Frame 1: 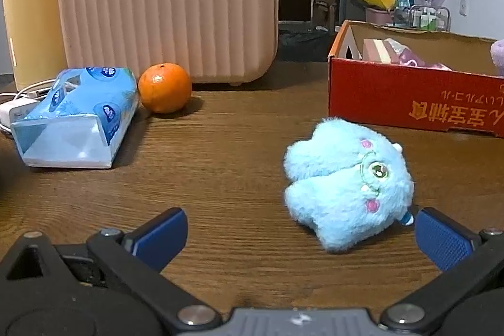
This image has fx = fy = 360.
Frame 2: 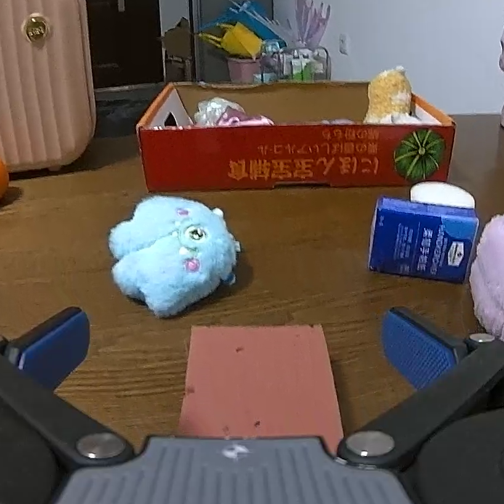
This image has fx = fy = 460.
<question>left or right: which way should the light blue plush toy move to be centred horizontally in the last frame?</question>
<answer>right</answer>
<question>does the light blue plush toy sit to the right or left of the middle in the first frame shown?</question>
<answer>right</answer>
